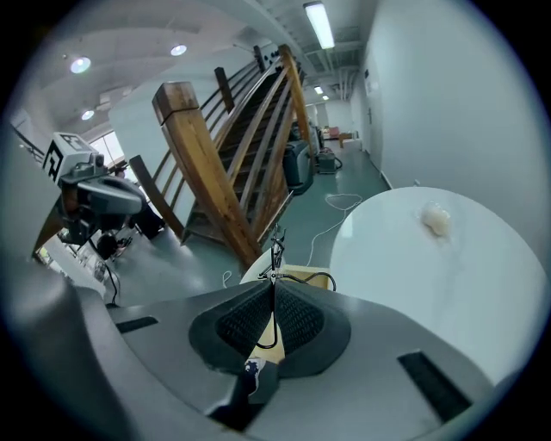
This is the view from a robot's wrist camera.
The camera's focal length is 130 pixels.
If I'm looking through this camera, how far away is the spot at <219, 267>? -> 1.183 m
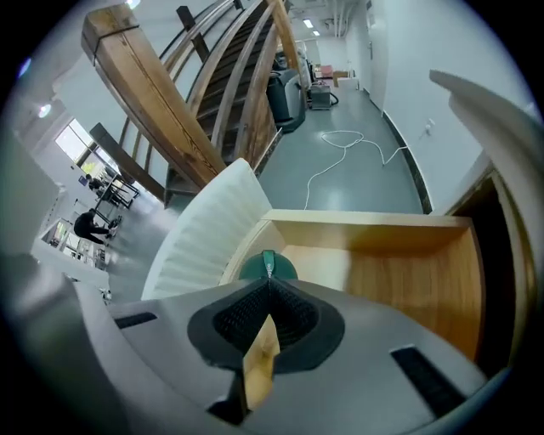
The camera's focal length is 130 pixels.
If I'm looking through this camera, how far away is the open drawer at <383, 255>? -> 0.173 m
